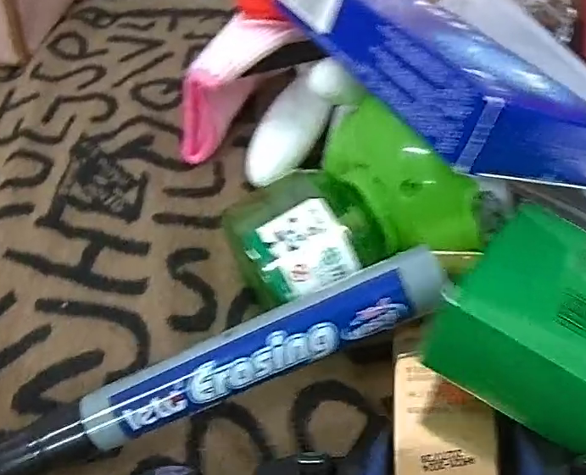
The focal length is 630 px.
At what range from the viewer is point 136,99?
0.915 feet

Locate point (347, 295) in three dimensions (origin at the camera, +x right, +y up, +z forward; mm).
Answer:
(13, -13, 148)

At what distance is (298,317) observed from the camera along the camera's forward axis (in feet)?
0.489

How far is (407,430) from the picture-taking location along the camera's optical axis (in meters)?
0.126

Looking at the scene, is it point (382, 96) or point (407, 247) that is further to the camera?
point (407, 247)

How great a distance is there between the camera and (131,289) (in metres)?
0.206

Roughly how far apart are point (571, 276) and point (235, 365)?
0.082 metres

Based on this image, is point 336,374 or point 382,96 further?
point 336,374

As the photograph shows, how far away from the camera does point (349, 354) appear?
7.21 inches

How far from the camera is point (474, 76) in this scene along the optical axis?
0.128 meters

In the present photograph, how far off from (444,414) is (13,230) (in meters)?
0.178

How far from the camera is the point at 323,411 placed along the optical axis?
171mm

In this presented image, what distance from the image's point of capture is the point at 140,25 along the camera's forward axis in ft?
1.097

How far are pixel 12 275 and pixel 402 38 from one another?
0.157 m

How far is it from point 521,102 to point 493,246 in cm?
3.4

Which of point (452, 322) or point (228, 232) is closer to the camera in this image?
point (452, 322)

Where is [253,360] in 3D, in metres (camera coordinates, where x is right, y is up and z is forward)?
(-0.010, -0.029, 0.149)
